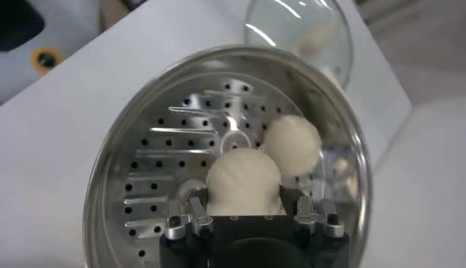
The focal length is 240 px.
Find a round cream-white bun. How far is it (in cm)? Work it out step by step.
Position in the image: (292, 138)
Edge pixels: (275, 119), (312, 170)
Span in pixels = sqrt((312 - 275)**2 + (170 - 119)**2) = 63 px
Real span ~ 7.8 cm
Depth = focal length * real span / span in pixels = 240 * 7.8 / 63 = 29.7 cm
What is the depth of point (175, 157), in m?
0.263
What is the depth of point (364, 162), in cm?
28.6
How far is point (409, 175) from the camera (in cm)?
53.6
